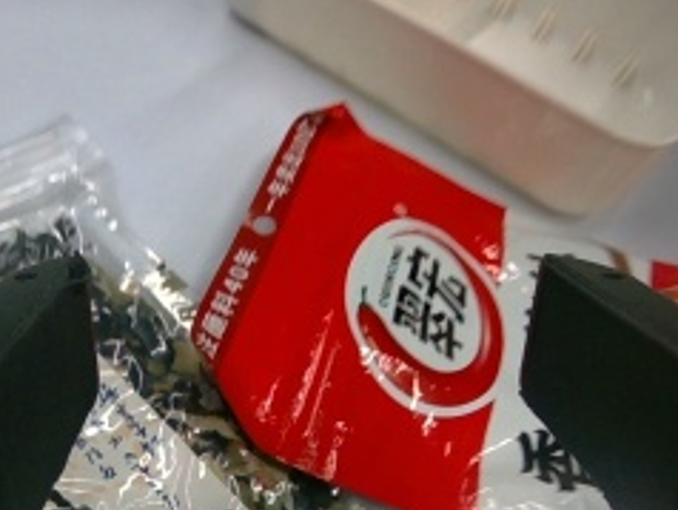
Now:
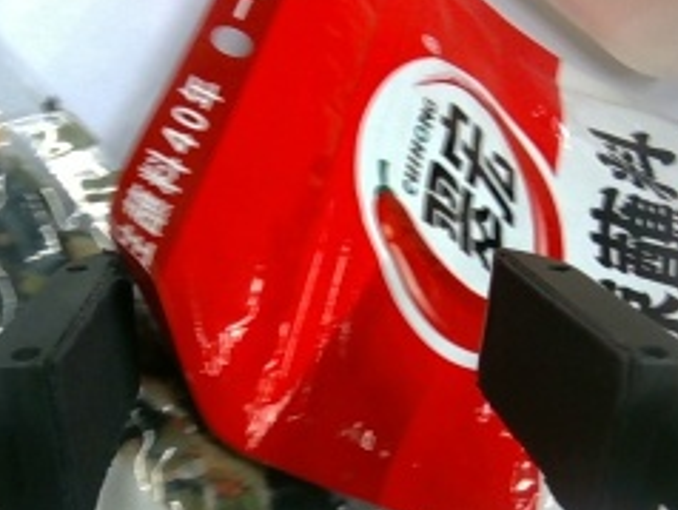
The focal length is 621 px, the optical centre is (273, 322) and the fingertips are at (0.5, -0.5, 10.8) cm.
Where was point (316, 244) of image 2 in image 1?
[318, 340]
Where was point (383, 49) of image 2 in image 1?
[365, 218]
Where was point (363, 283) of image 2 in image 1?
[348, 362]
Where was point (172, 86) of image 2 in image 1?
[228, 255]
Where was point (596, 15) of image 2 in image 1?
[526, 178]
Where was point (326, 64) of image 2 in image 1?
[325, 231]
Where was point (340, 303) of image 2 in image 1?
[334, 375]
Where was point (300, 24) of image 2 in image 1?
[308, 209]
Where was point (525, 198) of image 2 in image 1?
[474, 303]
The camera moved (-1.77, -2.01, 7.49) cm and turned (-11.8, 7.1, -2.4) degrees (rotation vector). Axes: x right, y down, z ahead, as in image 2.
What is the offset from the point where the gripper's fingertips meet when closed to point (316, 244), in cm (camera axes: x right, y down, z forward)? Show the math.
Match in image 1: (318, 340)
Lens distortion: small
With the camera's turn undone = (318, 340) rotated by (11.8, -7.1, 2.4) degrees = (243, 211)
Disparity in x = 243 − 316 = -73 px
Pixels from centre = 243 − 273 = -30 px
Depth = (focal length × move right − pixels from centre × move ahead) ÷ disparity = (621 × (-1.77) − (-30) × 7.49) ÷ (-73) = (-1099.17 − (-224.7)) ÷ (-73) = -874.47 ÷ (-73) = 12.0 cm
Right of the camera = (x − centre x) × depth ÷ focal length = (316 − 273) × 12.0 ÷ 621 = 0.8 cm
Down from the camera = (y − centre y) × depth ÷ focal length = (244 − 322) × 12.0 ÷ 621 = -1.5 cm
From the fingertips = (right, down, depth) − fingertips = (0.8, -1.5, 12.0) − (0.5, -0.5, 10.8) = (0.3, -1.0, 1.2) cm
Between the fingers? maybe
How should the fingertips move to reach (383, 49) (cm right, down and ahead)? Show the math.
Match in image 1: (365, 218)
Lens distortion: small
With the camera's turn undone = (365, 218) rotated by (11.8, -7.1, 2.4) degrees = (297, 84)
Disparity in x = 297 − 383 = -86 px
Pixels from centre = 297 − 273 = 24 px
Depth = (focal length × move right − pixels from centre × move ahead) ÷ disparity = (621 × (-1.77) − 24 × 7.49) ÷ (-86) = (-1099.17 − 179.76) ÷ (-86) = -1278.93 ÷ (-86) = 14.9 cm
Right of the camera = (x − centre x) × depth ÷ focal length = (383 − 273) × 14.9 ÷ 621 = 2.6 cm
Down from the camera = (y − centre y) × depth ÷ focal length = (49 − 322) × 14.9 ÷ 621 = -6.6 cm
From the fingertips = (right, down, depth) − fingertips = (2.6, -6.6, 14.9) − (0.5, -0.5, 10.8) = (2.1, -6.1, 4.1) cm
Between the fingers? no
